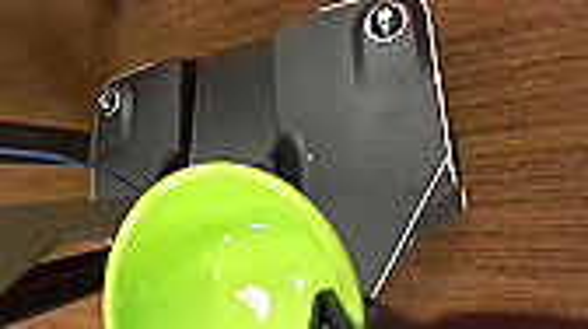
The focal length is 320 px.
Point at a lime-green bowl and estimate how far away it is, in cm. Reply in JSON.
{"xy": [222, 253], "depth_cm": 16.9}
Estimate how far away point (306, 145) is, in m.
0.454
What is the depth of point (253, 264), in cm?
16.6
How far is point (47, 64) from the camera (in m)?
1.077
